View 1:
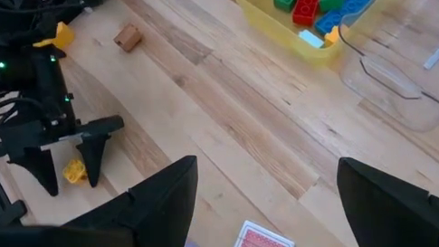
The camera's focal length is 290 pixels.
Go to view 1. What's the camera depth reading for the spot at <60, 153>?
Depth: 50 cm.
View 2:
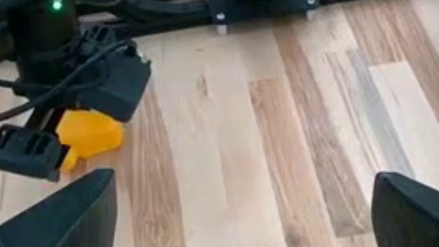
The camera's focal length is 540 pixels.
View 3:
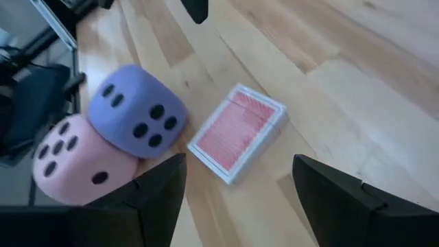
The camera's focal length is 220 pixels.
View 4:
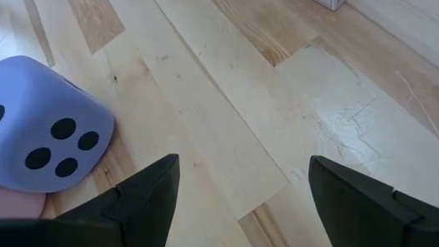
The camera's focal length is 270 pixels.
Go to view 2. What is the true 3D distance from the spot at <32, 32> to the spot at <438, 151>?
Around 38 cm.
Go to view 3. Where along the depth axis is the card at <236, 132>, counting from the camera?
23 cm from the camera.
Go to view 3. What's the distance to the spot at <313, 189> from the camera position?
Around 9 cm.
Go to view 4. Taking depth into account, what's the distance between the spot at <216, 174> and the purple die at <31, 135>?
It comes to 13 cm.
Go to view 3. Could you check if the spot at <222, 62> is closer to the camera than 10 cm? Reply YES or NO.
NO
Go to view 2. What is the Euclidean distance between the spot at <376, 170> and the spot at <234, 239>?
I get 15 cm.
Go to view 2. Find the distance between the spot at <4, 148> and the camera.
It's 43 cm away.
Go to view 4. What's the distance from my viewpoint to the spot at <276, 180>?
Roughly 18 cm.
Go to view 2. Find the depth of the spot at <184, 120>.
About 57 cm from the camera.
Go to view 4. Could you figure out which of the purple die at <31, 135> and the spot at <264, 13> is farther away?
It's the spot at <264, 13>.
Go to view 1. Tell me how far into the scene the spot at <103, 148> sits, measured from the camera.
Somewhere near 47 cm.
